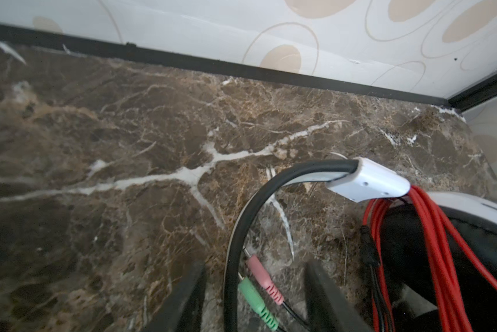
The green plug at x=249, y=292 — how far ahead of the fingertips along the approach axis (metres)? 0.017 m
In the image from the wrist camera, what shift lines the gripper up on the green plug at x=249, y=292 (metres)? left: 0.002 m; down: 0.042 m
